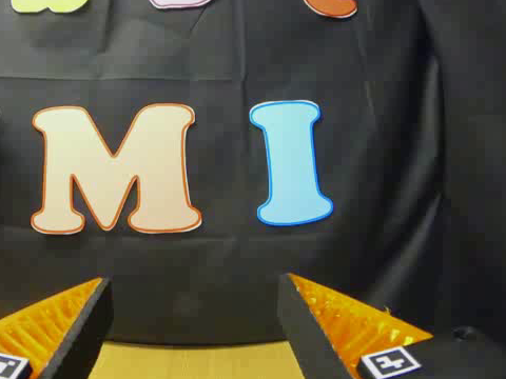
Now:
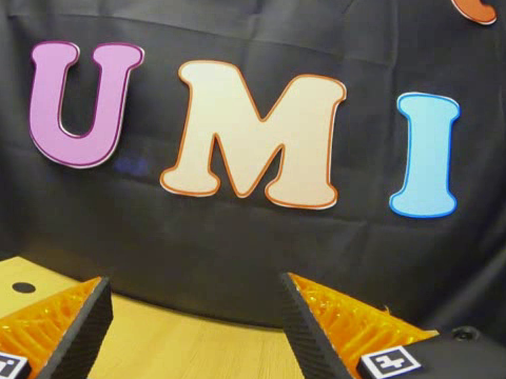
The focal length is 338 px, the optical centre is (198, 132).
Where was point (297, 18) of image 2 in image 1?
[142, 50]
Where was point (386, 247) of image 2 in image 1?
[266, 258]
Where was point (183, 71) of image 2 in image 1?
[37, 120]
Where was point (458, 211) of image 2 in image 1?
[338, 210]
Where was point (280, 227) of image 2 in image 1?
[153, 253]
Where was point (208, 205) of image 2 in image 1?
[81, 241]
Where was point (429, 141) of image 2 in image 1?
[289, 148]
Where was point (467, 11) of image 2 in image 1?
[322, 8]
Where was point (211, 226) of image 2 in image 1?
[87, 260]
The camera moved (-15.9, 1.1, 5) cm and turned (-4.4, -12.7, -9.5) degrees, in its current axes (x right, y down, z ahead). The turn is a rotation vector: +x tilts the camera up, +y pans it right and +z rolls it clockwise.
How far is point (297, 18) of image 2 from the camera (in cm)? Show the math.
In image 1: (142, 50)
Lens distortion: too large to triangulate
Depth: about 74.2 cm
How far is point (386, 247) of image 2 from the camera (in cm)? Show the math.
In image 1: (266, 258)
Lens distortion: too large to triangulate
Depth: about 63.0 cm
